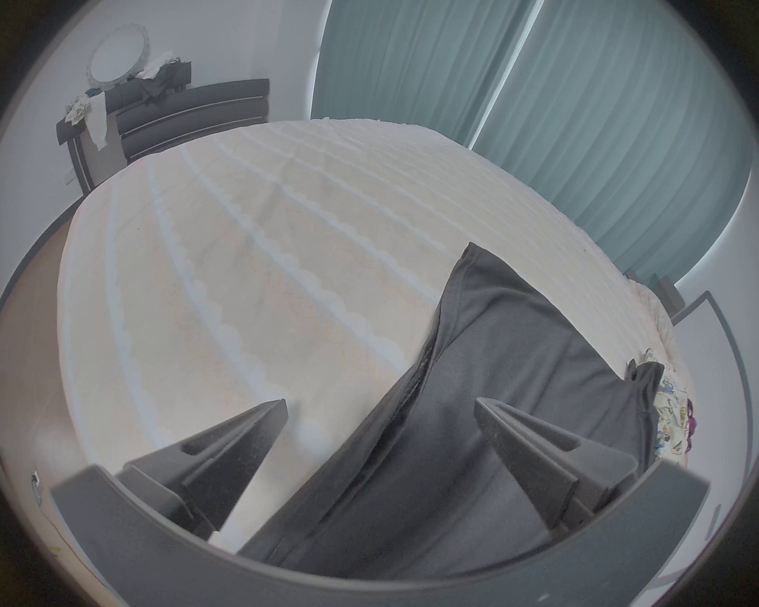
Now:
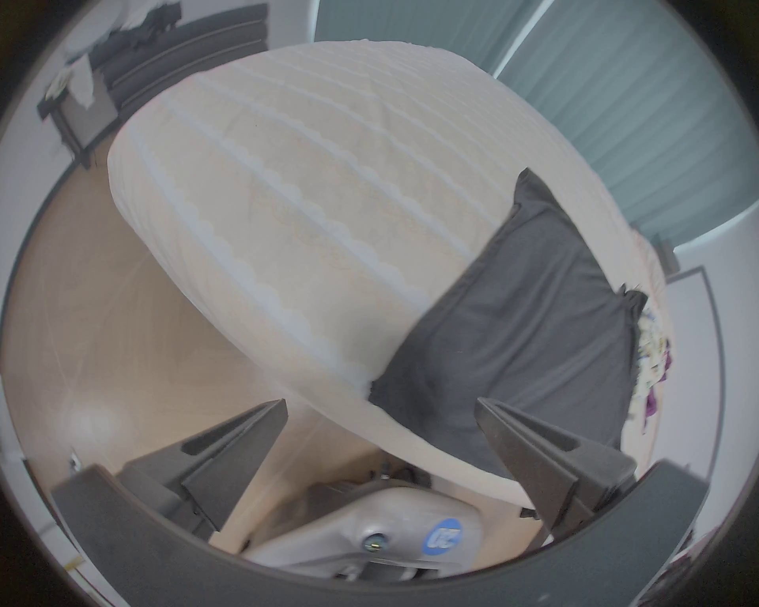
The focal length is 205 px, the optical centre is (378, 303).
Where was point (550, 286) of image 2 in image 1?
hidden
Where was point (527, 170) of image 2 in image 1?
[472, 245]
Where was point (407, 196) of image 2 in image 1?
[227, 324]
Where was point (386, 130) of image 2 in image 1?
[257, 223]
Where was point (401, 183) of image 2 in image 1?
[229, 303]
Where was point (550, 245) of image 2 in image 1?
[505, 362]
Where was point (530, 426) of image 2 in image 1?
on the gripper
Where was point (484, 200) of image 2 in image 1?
[374, 309]
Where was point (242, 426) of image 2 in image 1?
on the gripper
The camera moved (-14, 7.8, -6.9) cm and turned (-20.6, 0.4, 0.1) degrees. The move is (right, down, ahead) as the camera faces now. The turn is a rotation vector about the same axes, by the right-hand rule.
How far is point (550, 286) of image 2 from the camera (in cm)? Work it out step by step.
Same point in image 1: hidden, so can't triangulate
Estimated depth ≈ 22.0 cm
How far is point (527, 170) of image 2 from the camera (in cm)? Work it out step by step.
Same point in image 1: (472, 245)
Lens distortion: too large to triangulate
Estimated depth ≈ 26.5 cm
